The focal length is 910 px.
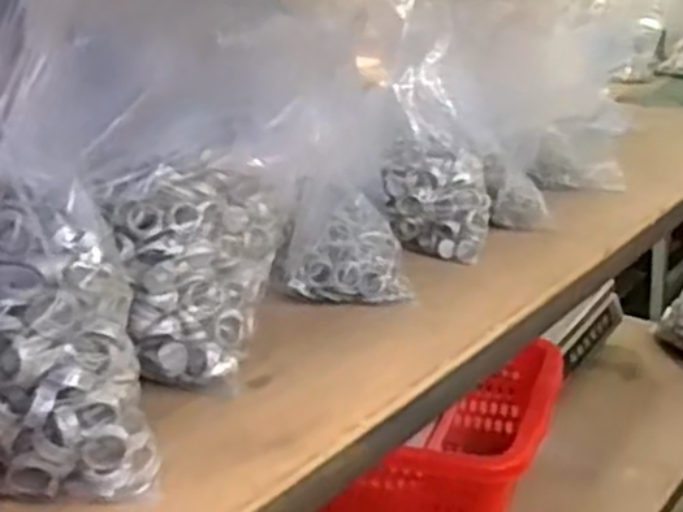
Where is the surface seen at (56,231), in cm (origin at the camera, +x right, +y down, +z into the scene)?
(-16.6, -1.5, 55.0)

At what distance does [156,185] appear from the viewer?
651 millimetres

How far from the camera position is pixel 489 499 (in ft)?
3.21

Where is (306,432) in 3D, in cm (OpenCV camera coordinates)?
(-2.1, 10.7, 57.0)

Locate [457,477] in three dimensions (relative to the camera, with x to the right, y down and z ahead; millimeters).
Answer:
(123, 234, 977)

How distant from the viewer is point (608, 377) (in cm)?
132.6

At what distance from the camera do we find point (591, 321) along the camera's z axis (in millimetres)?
1355

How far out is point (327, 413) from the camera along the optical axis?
0.59 metres

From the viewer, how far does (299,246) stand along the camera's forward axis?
761mm

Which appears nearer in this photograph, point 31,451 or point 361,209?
point 31,451

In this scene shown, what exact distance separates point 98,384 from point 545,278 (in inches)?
15.78

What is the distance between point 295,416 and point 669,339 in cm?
98.0

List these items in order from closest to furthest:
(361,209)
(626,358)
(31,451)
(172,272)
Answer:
1. (31,451)
2. (172,272)
3. (361,209)
4. (626,358)

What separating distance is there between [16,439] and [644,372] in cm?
105.5

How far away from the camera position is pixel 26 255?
523mm

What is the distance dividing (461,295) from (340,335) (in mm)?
114

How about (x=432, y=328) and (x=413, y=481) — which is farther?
(x=413, y=481)

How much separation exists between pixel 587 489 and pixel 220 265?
0.62 metres

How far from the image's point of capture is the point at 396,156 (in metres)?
0.84

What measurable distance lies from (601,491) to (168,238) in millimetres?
667

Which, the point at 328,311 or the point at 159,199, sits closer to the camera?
the point at 159,199

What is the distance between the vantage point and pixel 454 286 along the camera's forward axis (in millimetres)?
776

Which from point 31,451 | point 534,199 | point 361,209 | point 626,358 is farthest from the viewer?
point 626,358
